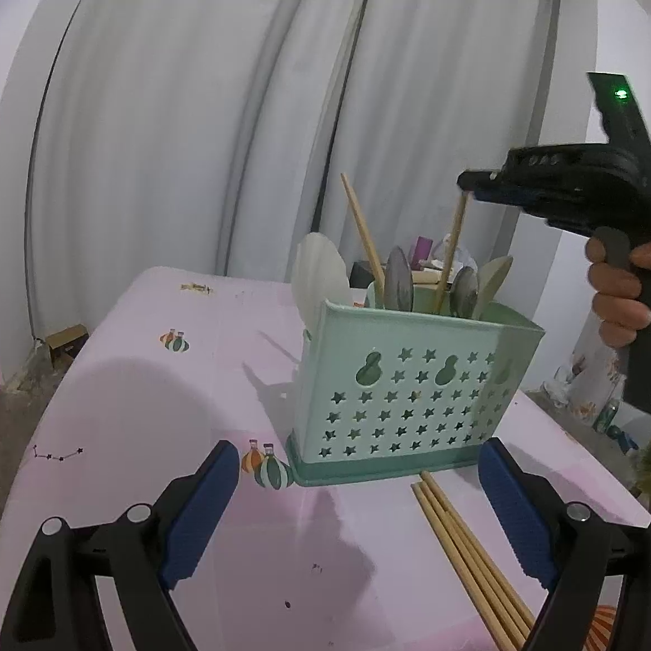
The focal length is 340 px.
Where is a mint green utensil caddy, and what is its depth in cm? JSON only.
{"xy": [396, 393], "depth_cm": 22.7}
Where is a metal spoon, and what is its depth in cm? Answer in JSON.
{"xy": [399, 277], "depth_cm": 20.4}
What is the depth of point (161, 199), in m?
0.842
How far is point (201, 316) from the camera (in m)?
0.448
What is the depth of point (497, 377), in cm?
25.5
